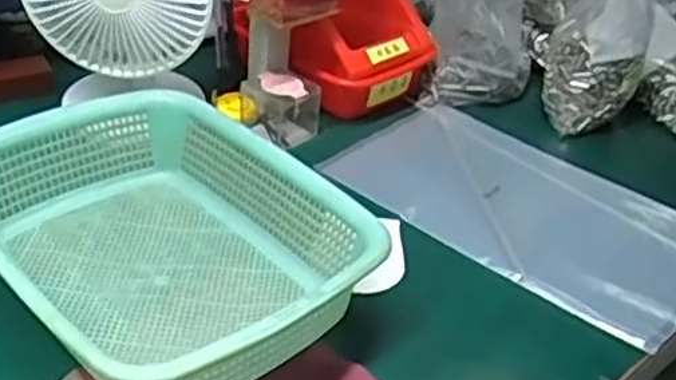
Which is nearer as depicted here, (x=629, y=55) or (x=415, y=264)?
(x=415, y=264)

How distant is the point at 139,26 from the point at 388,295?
324mm

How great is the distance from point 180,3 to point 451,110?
313 mm

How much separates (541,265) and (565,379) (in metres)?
0.121

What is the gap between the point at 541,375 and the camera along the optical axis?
1.823 feet

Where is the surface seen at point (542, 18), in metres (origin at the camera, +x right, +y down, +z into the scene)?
(0.243, -0.204, 0.953)

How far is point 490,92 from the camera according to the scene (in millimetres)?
874

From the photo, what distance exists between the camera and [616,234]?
0.700m

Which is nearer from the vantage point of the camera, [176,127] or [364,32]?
[176,127]

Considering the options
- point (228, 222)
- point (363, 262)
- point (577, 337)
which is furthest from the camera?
point (228, 222)

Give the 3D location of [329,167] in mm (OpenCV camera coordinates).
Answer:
(-8, -21, 758)

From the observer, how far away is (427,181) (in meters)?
0.743

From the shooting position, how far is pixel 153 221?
654mm

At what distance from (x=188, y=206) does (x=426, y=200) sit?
0.692ft

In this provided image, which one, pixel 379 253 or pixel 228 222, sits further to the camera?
pixel 228 222

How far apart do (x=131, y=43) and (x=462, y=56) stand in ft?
1.143

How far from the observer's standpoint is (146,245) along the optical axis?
0.630m

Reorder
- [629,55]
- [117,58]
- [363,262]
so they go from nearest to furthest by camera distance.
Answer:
[363,262] < [117,58] < [629,55]

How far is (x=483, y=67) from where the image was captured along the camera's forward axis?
0.866 metres

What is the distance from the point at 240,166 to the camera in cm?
66.8

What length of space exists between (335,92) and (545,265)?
0.922 feet

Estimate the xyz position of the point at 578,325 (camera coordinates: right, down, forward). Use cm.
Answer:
(18.1, 10.2, 60.0)

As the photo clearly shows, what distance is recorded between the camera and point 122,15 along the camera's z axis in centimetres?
71.1
